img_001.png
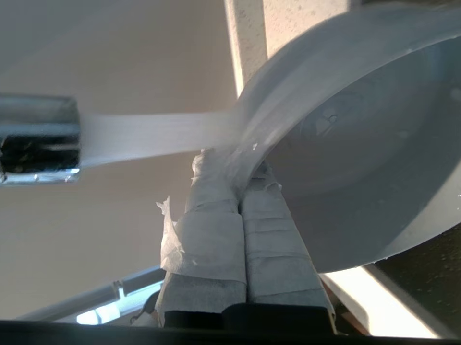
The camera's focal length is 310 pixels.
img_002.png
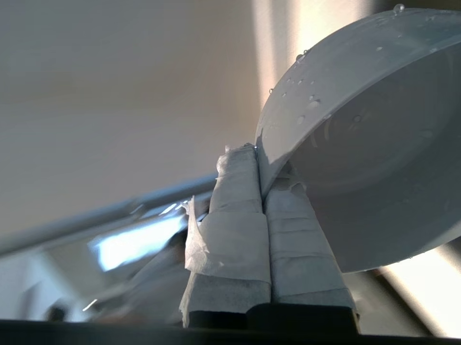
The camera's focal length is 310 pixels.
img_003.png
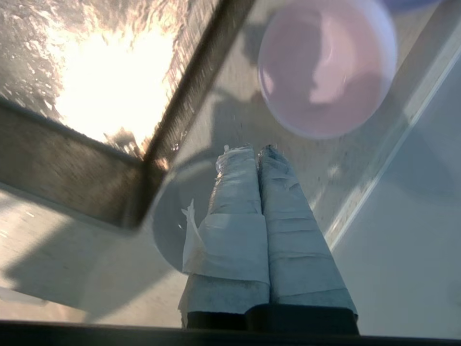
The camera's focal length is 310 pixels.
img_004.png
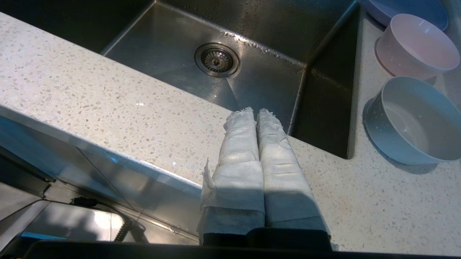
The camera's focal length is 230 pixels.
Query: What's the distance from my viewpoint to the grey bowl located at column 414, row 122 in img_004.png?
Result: 33.3 centimeters
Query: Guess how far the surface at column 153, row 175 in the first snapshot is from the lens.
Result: 48.7 centimeters
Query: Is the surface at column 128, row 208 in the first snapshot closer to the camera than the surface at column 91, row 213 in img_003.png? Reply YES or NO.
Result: NO
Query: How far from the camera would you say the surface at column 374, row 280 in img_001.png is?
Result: 36.2 centimeters
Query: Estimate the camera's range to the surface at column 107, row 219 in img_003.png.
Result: 31.7 centimeters
